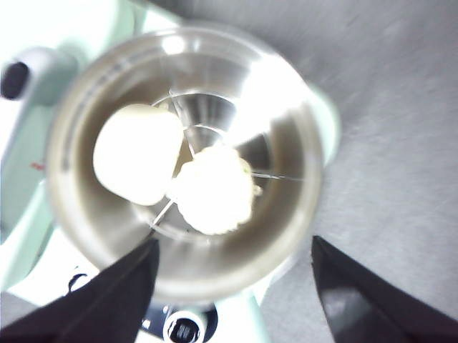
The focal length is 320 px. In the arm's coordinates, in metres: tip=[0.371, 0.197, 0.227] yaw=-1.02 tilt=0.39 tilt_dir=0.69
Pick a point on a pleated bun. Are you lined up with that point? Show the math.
Pleated bun: pixel (212, 188)
Where the gripper would land: (242, 219)
Offset right in the picture ≈ -0.018 m
Offset up in the picture ≈ 0.020 m
Picture right, in the arm's axes = (cos(yaw), sin(yaw)) = (cos(-1.02), sin(-1.02)) = (0.523, -0.852)
Picture up, in the arm's axes = (-sin(yaw), cos(yaw)) = (0.852, 0.523)
Move = offset right * picture right + offset up * picture up = -0.018 * (0.523, -0.852) + 0.020 * (0.852, 0.523) = (0.008, 0.026) m
New position = tip + move = (0.371, 0.197) + (0.008, 0.026) = (0.379, 0.223) m
Distance to move = sqrt(0.008^2 + 0.026^2) = 0.027 m
Lined up (within 0.02 m)? 0.027 >= 0.02, so no
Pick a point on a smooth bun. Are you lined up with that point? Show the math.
Smooth bun: pixel (137, 153)
Where the gripper would land: (242, 219)
Offset right in the picture ≈ -0.061 m
Offset up in the picture ≈ 0.040 m
Picture right, in the arm's axes = (cos(yaw), sin(yaw)) = (cos(-1.02), sin(-1.02)) = (0.523, -0.852)
Picture up, in the arm's axes = (-sin(yaw), cos(yaw)) = (0.852, 0.523)
Move = offset right * picture right + offset up * picture up = -0.061 * (0.523, -0.852) + 0.040 * (0.852, 0.523) = (0.002, 0.073) m
New position = tip + move = (0.371, 0.197) + (0.002, 0.073) = (0.373, 0.270) m
Distance to move = sqrt(0.002^2 + 0.073^2) = 0.073 m
Lined up (within 0.02 m)? 0.073 >= 0.02, so no
